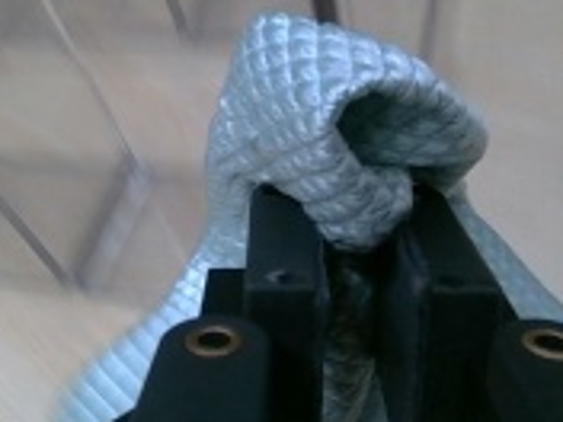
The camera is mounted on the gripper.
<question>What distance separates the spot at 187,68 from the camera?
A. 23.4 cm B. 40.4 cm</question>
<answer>A</answer>
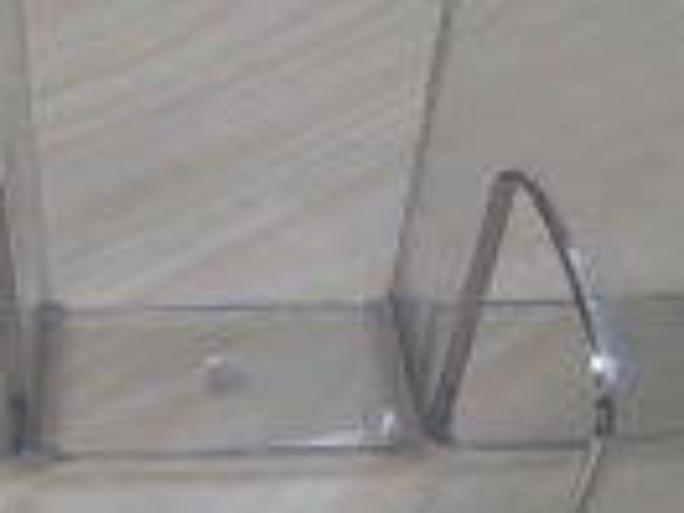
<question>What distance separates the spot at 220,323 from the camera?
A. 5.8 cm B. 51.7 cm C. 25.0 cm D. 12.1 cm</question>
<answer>C</answer>
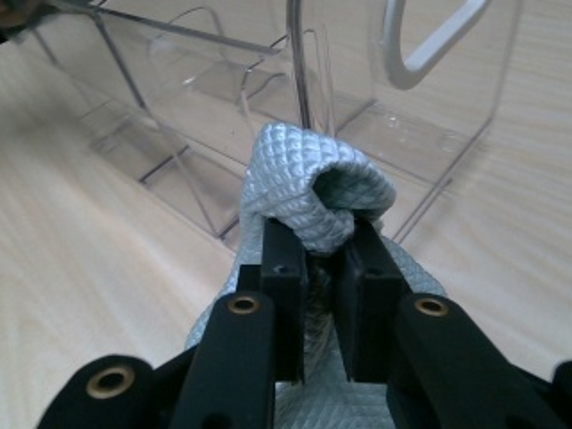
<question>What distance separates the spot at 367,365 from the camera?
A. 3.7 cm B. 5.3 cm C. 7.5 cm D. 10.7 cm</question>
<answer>C</answer>
